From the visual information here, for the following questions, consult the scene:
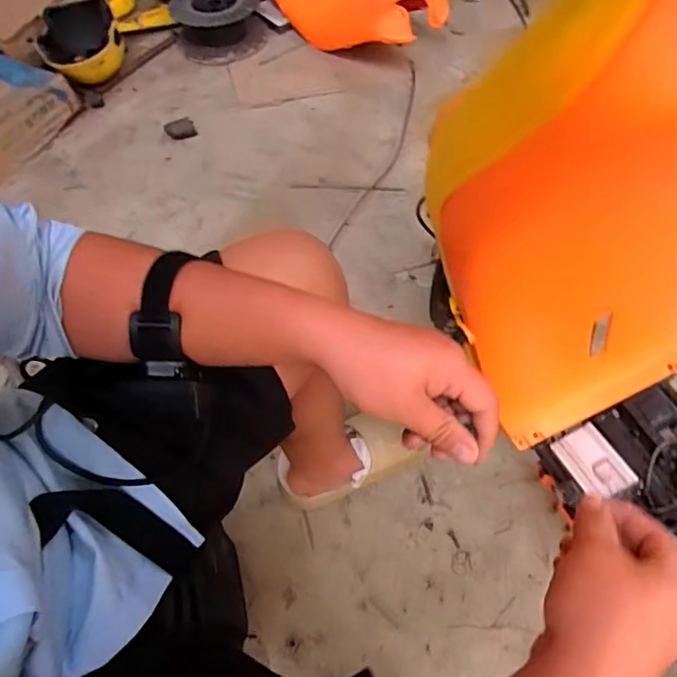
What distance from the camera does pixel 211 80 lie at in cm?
152.0

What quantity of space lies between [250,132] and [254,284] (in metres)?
1.194

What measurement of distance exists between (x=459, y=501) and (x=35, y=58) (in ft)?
5.204

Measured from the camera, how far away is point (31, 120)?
1386mm

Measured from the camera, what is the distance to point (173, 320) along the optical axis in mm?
377

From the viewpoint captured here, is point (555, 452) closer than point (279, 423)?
No

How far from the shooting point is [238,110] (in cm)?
147.7

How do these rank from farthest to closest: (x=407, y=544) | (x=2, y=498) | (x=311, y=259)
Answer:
(x=407, y=544) > (x=311, y=259) > (x=2, y=498)

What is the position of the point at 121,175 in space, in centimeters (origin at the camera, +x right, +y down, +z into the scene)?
(-54.9, -41.2, 136.5)

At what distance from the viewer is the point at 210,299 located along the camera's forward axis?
37.7cm

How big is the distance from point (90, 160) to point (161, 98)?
28.2 centimetres

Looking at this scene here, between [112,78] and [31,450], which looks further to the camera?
[112,78]

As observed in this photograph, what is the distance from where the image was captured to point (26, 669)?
35.6 centimetres

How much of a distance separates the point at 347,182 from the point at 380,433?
2.271 feet

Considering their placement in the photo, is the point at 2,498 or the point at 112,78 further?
the point at 112,78

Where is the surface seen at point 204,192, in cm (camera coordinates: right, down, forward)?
(-32.5, -35.4, 130.7)

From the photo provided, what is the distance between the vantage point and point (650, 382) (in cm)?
73.6

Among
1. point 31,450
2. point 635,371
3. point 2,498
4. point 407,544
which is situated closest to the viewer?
point 2,498

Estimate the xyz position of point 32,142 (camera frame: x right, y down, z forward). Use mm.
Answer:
(-788, -505, 1396)

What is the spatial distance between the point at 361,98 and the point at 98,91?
736mm

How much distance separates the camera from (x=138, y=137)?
1.439 meters

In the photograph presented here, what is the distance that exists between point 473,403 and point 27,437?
0.357 m

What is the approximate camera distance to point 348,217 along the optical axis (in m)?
1.265
